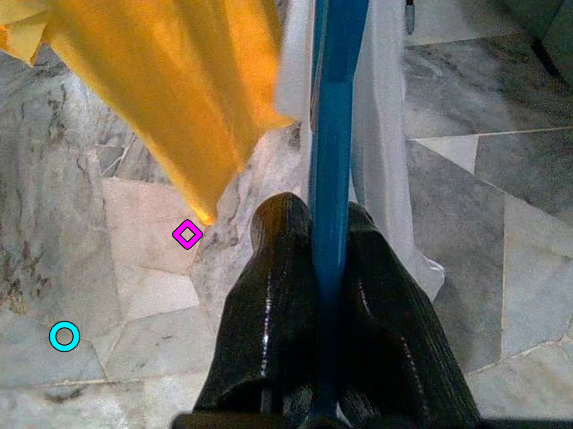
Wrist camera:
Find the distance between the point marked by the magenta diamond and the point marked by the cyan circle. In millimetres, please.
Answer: 339 millimetres
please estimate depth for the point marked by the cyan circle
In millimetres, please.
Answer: 781 millimetres
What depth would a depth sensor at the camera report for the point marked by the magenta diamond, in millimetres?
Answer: 827 millimetres
